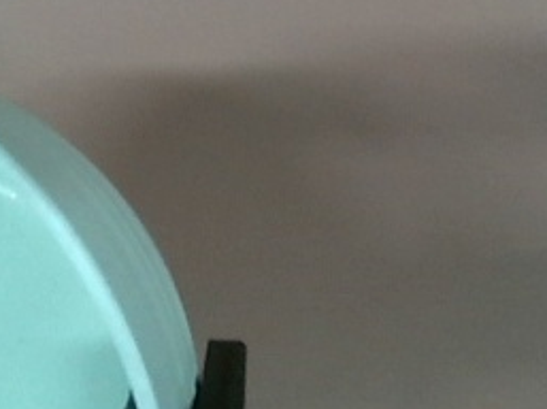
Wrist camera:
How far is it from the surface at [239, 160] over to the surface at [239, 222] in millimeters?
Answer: Roughly 21mm
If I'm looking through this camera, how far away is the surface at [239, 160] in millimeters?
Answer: Roughly 269mm
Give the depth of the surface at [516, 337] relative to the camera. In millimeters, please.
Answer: Roughly 285mm
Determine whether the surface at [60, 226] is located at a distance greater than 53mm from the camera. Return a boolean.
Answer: True
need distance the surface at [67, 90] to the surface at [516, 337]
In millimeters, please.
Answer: Roughly 170mm
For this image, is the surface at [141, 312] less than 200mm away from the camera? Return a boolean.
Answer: True
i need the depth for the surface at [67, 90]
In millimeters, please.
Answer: Roughly 264mm
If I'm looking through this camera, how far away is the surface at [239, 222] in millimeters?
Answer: Roughly 276mm
